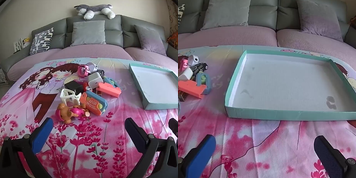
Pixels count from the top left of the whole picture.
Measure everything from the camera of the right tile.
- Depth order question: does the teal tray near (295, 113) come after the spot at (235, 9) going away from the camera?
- Nope
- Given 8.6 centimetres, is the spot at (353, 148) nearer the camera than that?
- Nope
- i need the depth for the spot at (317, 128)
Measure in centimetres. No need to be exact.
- Depth: 20 centimetres.
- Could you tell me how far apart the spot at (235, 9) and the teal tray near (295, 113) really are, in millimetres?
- Roughly 974 millimetres.
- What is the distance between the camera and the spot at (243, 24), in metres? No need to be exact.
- Estimated at 0.83 metres.
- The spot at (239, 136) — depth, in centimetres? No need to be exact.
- It's 17 centimetres away.
